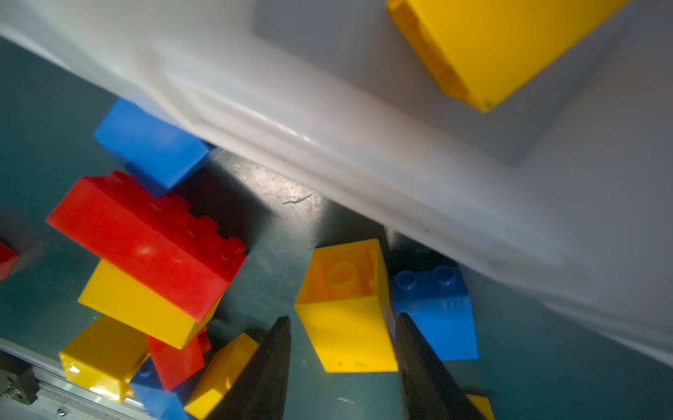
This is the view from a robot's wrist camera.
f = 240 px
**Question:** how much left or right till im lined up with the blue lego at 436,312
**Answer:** Around 44mm to the right.

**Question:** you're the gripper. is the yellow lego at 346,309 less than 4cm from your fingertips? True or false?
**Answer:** True.

